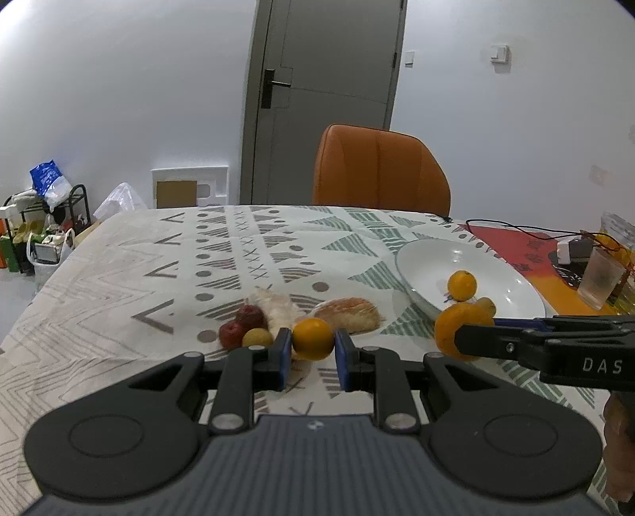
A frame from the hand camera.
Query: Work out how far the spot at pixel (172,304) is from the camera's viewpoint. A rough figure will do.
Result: The spot at pixel (172,304) sits 262 mm from the camera.
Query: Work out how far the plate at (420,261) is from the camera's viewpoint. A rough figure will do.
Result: The plate at (420,261) sits 370 mm from the camera.
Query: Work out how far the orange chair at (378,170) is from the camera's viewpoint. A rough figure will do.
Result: The orange chair at (378,170) sits 855 mm from the camera.
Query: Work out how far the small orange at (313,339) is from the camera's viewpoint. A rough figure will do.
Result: The small orange at (313,339) sits 145 mm from the camera.
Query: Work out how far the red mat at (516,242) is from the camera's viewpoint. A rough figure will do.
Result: The red mat at (516,242) sits 602 mm from the camera.
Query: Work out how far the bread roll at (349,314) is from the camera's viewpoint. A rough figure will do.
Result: The bread roll at (349,314) sits 279 mm from the camera.
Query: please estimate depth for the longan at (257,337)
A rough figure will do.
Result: The longan at (257,337) has a depth from the camera of 228 mm.
